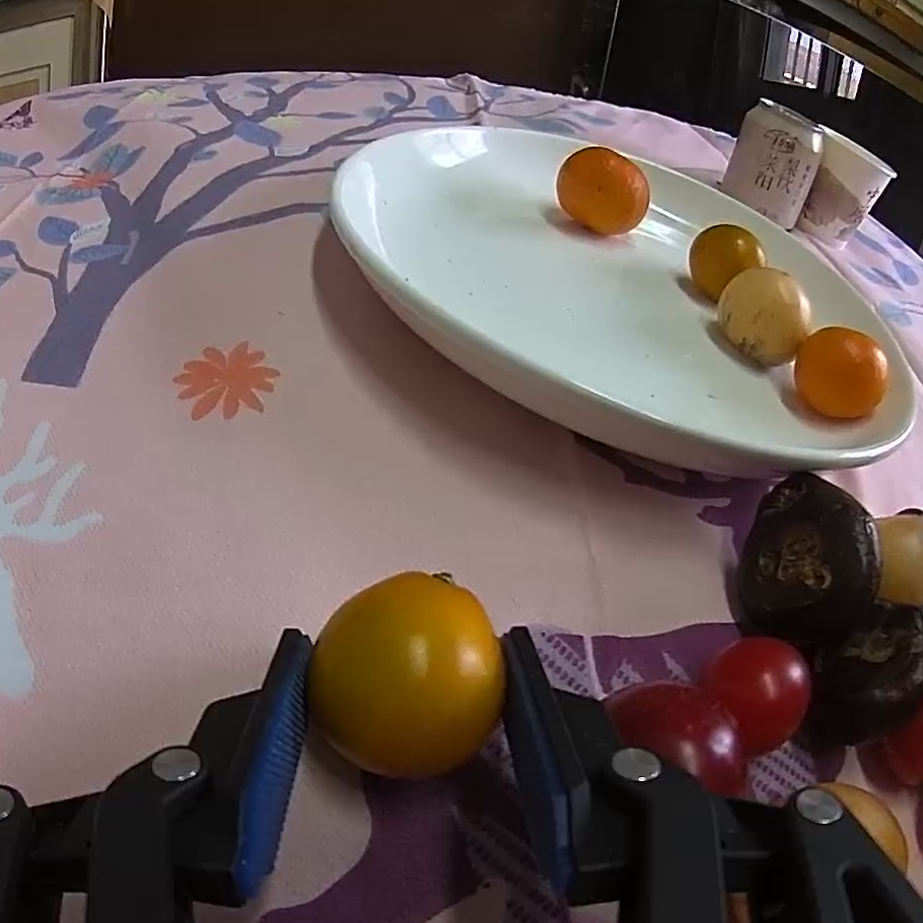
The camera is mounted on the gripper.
Width of the yellow-orange tomato at column 403, row 689 please. [cm] Roughly is fine.

approx. 3 cm

Which is closer: the white plate, the can at column 775, row 162?

the white plate

Nearer to camera: the yellow-orange tomato at column 403, row 689, or the paper cup at column 854, row 176?

the yellow-orange tomato

Based on this photo, what's the distance between the can at column 775, row 162 and the yellow-orange tomato at column 403, row 689? [cm] Roughly is fine.

approx. 44 cm

